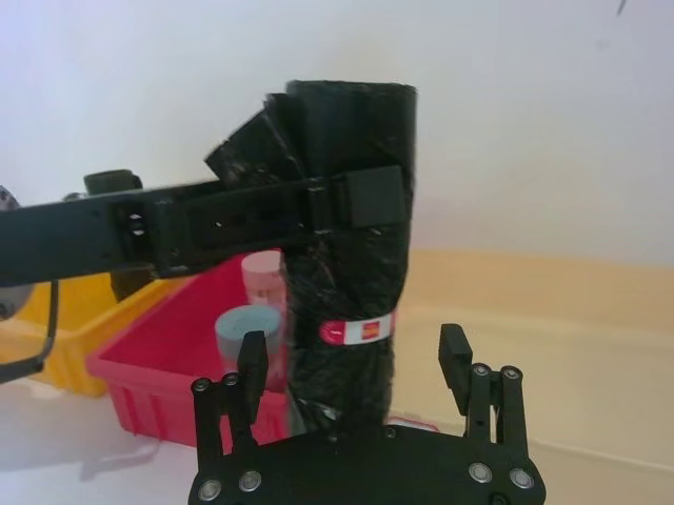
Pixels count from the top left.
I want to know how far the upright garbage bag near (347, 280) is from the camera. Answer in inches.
Approx. 5.5 inches

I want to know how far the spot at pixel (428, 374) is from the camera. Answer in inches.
Approx. 15.2 inches

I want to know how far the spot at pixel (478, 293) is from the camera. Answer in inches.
Approx. 17.8 inches

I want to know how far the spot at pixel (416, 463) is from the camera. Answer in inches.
Approx. 4.1 inches

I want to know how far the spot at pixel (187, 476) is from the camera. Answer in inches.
Approx. 11.5 inches

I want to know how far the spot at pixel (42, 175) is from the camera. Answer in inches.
Approx. 27.6 inches

